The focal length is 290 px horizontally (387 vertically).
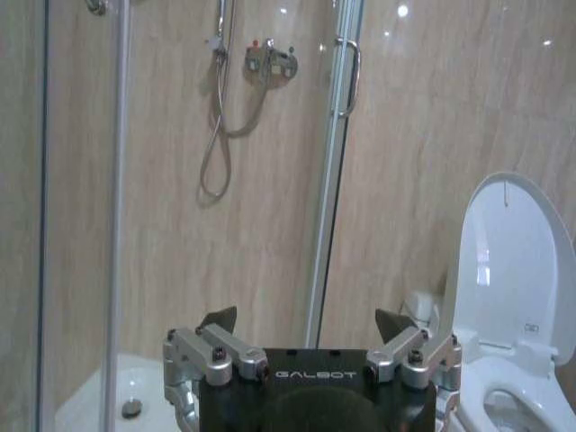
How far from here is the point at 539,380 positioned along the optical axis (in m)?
0.944

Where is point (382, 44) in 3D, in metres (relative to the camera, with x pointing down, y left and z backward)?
(-0.523, -0.359, -1.186)

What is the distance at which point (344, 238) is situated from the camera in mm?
1244

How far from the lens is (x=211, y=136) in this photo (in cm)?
119.6

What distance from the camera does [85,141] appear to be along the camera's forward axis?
0.987 meters

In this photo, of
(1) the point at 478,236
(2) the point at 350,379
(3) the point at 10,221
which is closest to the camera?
(2) the point at 350,379

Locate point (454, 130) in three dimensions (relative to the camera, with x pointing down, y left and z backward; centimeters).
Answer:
(-26.9, -66.4, -121.9)

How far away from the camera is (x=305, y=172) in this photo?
1.215 meters

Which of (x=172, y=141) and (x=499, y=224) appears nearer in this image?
(x=499, y=224)

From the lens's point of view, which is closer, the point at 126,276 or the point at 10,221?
the point at 10,221

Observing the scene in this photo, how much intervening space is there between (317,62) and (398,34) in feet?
1.104

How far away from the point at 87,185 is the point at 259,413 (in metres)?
1.142

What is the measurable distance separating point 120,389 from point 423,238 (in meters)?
1.300

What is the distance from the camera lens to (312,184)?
46.97 inches

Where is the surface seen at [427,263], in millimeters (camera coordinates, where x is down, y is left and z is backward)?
(147, -569, -1255)

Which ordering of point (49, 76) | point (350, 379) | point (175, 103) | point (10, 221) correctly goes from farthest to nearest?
1. point (175, 103)
2. point (10, 221)
3. point (49, 76)
4. point (350, 379)

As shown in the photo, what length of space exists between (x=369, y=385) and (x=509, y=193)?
3.738ft

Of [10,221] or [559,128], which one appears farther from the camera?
[559,128]

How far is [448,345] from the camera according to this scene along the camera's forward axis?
0.498ft

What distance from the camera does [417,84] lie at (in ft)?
3.941

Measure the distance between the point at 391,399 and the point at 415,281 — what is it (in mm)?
1237

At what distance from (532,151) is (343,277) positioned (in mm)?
883

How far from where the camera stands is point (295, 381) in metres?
0.135
